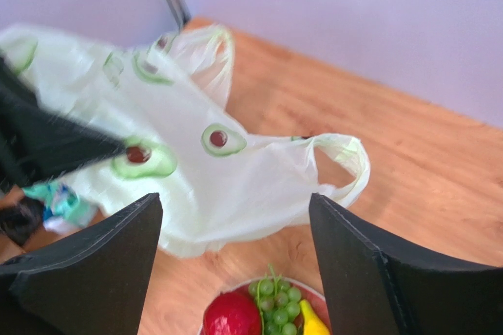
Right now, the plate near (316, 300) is 34.0 centimeters from the gripper tips.
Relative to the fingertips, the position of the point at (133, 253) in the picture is lower.
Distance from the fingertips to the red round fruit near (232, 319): 28.9 centimeters.
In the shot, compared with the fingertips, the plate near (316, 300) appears lower.
